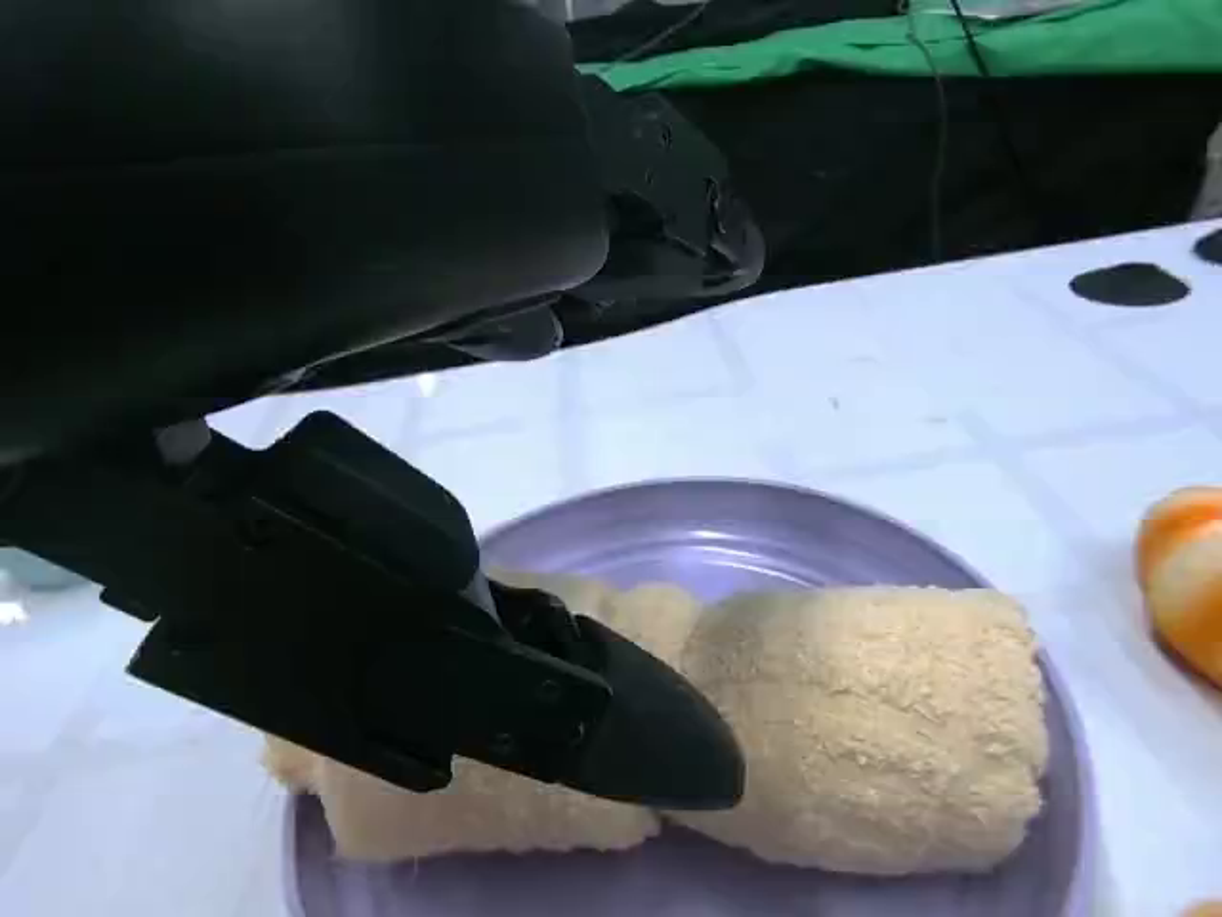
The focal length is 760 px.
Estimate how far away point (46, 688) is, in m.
0.279
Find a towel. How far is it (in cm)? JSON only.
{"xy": [860, 728], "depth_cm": 14.9}
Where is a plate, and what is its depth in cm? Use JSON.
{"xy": [766, 526], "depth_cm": 27.1}
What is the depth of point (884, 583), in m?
0.243
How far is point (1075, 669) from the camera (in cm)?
21.0
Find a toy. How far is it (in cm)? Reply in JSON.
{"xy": [1184, 585], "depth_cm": 20.2}
